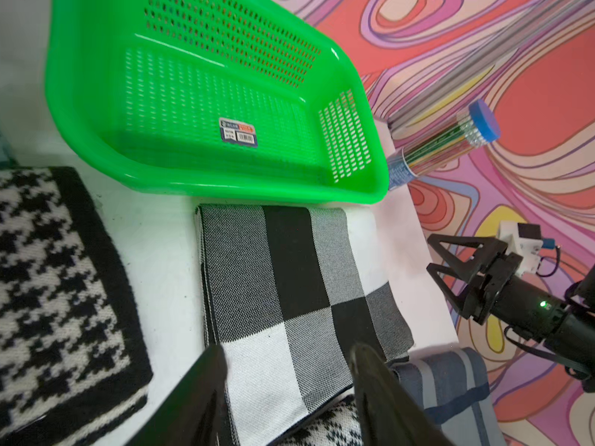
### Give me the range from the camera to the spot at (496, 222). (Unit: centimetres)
55.4 cm.

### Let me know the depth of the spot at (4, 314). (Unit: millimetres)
146 mm.

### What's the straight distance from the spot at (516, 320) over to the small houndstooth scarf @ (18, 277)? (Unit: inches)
19.5 in.

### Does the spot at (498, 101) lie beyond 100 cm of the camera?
Nope.

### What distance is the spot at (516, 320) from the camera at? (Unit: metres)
0.328 m.

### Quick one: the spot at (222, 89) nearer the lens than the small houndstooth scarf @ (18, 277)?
Nope.

